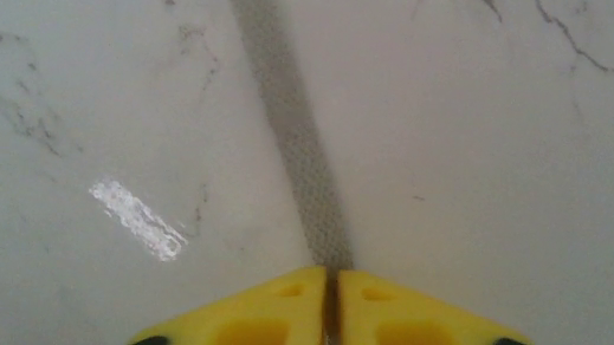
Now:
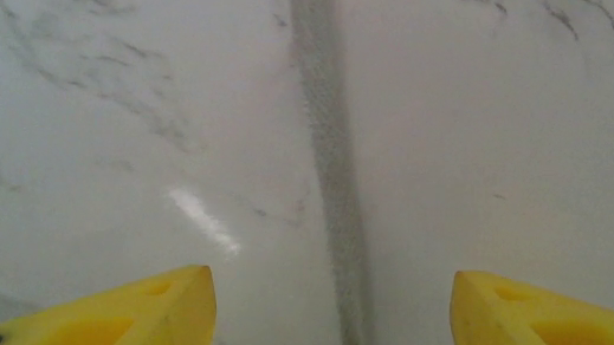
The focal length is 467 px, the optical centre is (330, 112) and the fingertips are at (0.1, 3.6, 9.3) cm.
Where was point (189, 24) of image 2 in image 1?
[57, 0]
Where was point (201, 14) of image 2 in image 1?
out of view
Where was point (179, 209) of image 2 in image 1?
[54, 224]
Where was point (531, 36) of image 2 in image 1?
[452, 18]
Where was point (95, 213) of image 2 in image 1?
out of view
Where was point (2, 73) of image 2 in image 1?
out of view
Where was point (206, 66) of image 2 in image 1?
[79, 52]
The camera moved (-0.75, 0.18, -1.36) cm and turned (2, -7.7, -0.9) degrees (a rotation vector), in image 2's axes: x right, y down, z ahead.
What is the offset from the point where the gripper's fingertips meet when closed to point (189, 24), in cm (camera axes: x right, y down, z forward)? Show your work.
Same point in image 1: (57, 0)
Lens distortion: small
Corrected for the turn = (57, 0) rotated by (-2, 7.7, 0.9) degrees = (139, 20)
Disparity in x = 139 − 189 = -50 px
Pixels from centre = 139 − 330 = -191 px
Depth = (focal length × move right − pixels from centre × move ahead) ÷ disparity = (467 × (-0.75) − (-191) × (-1.36)) ÷ (-50) = (-350.25 − 259.76) ÷ (-50) = -610.01 ÷ (-50) = 12.2 cm
Right of the camera = (x − centre x) × depth ÷ focal length = (189 − 330) × 12.2 ÷ 467 = -3.7 cm
Down from the camera = (y − centre y) × depth ÷ focal length = (24 − 112) × 12.2 ÷ 467 = -2.3 cm
Offset = (right, down, depth) − fingertips = (-3.7, -2.3, 12.2) − (0.1, 3.6, 9.3) = (-3.8, -5.9, 2.9) cm
If I closed now, would that point be between the fingertips? no
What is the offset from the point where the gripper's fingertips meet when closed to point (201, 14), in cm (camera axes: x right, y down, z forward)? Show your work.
Same point in image 1: out of view, so can't triangulate
Depth ≈ 11.6 cm
Right of the camera = (x − centre x) × depth ÷ focal length = (201 − 330) × 11.6 ÷ 467 = -3.2 cm
Down from the camera = (y − centre y) × depth ÷ focal length = (14 − 112) × 11.6 ÷ 467 = -2.4 cm
Offset = (right, down, depth) − fingertips = (-3.2, -2.4, 11.6) − (0.1, 3.6, 9.3) = (-3.3, -6.0, 2.3) cm
If I closed now, would that point be between the fingertips? no
